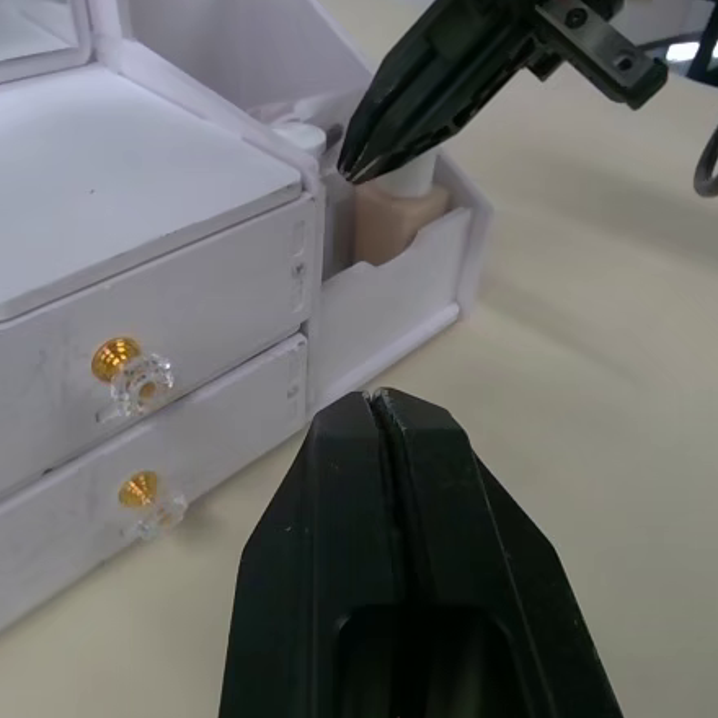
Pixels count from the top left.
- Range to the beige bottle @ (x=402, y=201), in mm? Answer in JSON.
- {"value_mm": 279}
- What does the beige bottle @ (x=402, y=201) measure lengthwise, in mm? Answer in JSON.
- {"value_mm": 45}
